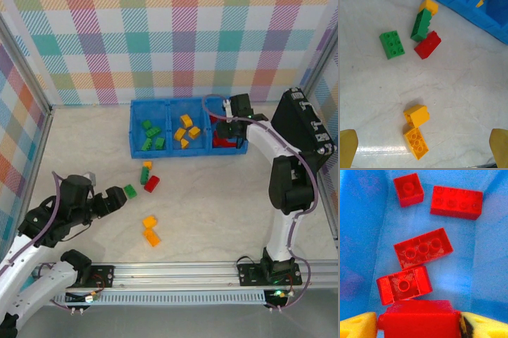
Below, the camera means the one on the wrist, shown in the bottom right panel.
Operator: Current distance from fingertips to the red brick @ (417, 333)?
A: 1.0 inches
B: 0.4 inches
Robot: B: 0.4 inches
